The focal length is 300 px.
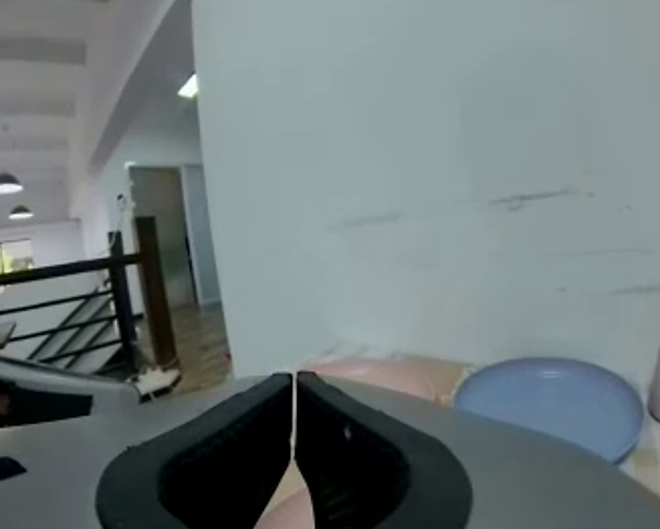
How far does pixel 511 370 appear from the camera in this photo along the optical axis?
44.7 cm

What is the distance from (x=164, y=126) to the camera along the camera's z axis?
388.2 cm

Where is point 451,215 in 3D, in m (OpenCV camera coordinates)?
(0.218, -0.085, 0.529)

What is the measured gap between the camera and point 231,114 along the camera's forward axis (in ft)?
2.936

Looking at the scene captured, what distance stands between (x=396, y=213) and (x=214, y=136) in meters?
0.757

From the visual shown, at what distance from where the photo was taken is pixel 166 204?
13.817 feet

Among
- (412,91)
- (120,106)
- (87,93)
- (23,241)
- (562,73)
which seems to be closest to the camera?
(562,73)

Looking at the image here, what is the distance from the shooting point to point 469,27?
418 millimetres

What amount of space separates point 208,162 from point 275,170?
397 millimetres

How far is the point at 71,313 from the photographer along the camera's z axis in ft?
8.515

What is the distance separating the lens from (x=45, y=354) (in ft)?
7.580

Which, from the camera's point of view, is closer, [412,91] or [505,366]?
[505,366]

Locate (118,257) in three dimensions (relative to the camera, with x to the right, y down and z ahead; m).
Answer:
(-1.480, -0.014, 1.841)

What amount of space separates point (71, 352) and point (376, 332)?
3.231m

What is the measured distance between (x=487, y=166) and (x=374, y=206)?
0.775 ft

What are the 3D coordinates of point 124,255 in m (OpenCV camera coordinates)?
(-1.440, -0.031, 1.858)

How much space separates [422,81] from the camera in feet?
1.639

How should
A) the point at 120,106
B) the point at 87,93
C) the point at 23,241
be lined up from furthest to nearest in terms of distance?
the point at 23,241, the point at 87,93, the point at 120,106

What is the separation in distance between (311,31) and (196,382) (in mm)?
2313

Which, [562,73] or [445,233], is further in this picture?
[445,233]

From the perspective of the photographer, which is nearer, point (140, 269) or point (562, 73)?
point (562, 73)

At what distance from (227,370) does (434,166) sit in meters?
2.276

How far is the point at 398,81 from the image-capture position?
528 millimetres
